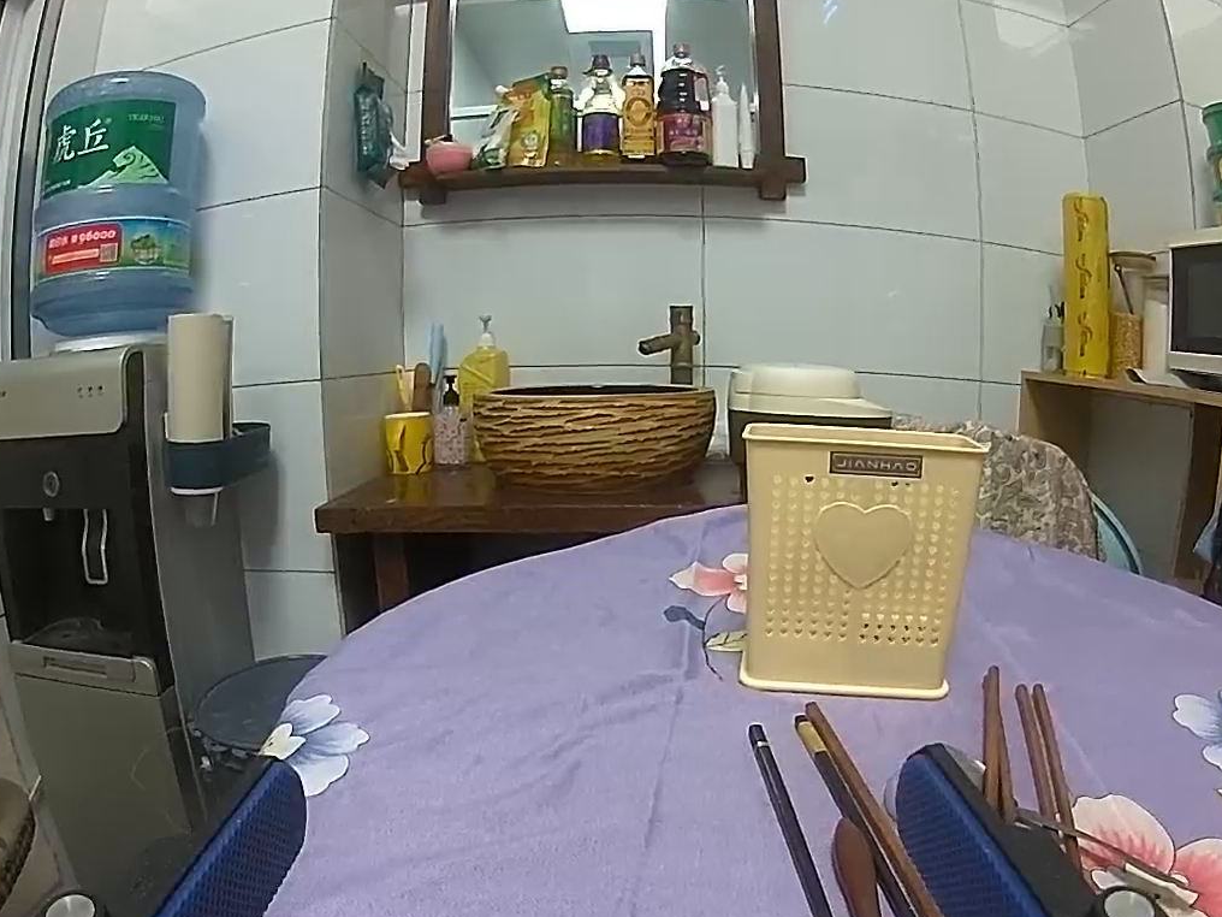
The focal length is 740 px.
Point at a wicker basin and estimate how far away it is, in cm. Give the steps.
Location: (547, 437)
Endpoints: (479, 438), (710, 434)
Size in pixels = √((710 − 479)² + (438 − 434)²) = 231 px
Physical size ≈ 34.2 cm
Depth = focal length × physical size / size in pixels = 740 × 34.2 / 231 = 109.6 cm
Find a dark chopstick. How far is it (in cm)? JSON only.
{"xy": [761, 746], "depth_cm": 36.6}
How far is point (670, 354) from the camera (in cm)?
130.9
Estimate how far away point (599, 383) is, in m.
1.406
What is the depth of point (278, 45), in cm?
88.4
